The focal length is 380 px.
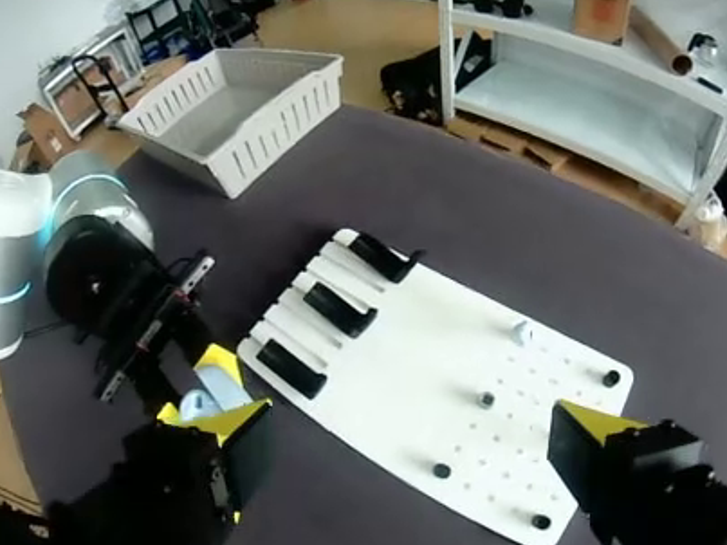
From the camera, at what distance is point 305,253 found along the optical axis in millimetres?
377

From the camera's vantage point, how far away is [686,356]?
0.778ft

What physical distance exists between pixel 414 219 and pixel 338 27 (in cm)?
306.2

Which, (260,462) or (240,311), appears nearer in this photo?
(260,462)

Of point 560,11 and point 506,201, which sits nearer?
point 506,201

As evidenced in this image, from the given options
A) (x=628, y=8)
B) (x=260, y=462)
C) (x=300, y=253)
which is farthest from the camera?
(x=628, y=8)

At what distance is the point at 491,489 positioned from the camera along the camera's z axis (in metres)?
0.22

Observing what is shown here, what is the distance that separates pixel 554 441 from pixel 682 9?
1.72 metres

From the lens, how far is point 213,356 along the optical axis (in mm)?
207

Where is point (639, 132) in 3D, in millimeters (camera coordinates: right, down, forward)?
(1141, -609, 1224)

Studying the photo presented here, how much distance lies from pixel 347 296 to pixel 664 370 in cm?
28.4

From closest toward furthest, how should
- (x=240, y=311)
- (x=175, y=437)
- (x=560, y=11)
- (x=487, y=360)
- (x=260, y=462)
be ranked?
(x=175, y=437), (x=260, y=462), (x=487, y=360), (x=240, y=311), (x=560, y=11)

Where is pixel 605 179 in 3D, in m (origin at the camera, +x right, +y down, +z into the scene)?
(0.964, -0.386, 1.289)

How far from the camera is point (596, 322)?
277 mm

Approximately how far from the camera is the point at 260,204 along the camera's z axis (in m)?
0.43

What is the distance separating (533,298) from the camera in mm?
302

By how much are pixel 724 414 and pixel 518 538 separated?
212mm

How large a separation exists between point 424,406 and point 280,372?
111 millimetres

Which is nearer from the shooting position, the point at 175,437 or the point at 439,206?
the point at 175,437

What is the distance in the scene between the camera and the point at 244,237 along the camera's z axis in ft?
1.33

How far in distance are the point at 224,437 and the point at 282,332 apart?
24.7 centimetres

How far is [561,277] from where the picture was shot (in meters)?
0.31

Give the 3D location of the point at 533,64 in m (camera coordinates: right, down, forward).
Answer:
(0.815, -1.067, 1.579)
